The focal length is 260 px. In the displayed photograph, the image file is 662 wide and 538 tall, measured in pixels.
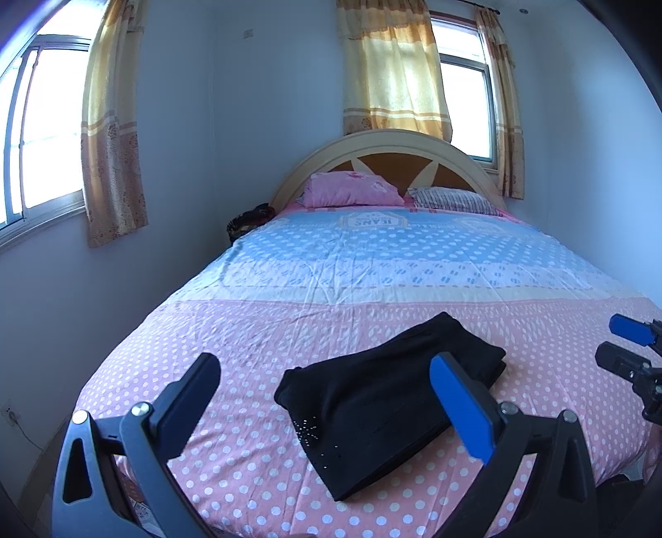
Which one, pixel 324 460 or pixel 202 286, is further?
pixel 202 286

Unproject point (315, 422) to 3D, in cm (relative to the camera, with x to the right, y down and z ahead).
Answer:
(-0.7, 15.6, 25.2)

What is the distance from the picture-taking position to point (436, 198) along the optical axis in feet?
4.73

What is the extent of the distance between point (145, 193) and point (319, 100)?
1366 millimetres

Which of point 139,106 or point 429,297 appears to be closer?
point 429,297

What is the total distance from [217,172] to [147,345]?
183.9cm

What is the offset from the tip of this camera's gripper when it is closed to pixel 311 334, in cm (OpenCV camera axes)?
(-1.8, 5.1, 28.1)

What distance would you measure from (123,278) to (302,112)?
162.7 centimetres

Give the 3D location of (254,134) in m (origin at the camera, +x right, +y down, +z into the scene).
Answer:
(-0.531, -1.156, 1.692)

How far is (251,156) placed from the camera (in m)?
1.77

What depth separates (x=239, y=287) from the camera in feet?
1.90

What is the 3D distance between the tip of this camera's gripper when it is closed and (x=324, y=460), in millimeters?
163

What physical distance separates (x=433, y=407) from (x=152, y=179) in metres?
1.55

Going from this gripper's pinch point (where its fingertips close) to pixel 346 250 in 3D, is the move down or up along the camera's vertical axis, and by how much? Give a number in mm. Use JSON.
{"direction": "up", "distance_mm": 132}

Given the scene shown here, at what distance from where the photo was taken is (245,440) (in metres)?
0.23

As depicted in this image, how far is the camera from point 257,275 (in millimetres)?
633

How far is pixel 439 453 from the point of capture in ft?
0.65

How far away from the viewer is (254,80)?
1.49 meters

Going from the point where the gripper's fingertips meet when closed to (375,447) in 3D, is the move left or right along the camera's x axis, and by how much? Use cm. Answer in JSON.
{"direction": "right", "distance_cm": 5.4}

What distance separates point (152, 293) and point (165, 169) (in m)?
0.74

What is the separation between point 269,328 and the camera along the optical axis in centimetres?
42.7

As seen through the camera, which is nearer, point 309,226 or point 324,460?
point 324,460

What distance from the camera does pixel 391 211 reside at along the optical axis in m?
1.26

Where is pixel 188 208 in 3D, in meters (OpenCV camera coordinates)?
(-0.897, -0.490, 1.474)

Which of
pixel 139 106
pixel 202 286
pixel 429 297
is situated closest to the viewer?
pixel 429 297

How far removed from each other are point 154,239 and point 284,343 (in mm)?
1226

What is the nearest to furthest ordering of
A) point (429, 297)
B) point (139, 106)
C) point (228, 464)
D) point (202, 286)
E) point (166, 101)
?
point (228, 464), point (429, 297), point (202, 286), point (139, 106), point (166, 101)
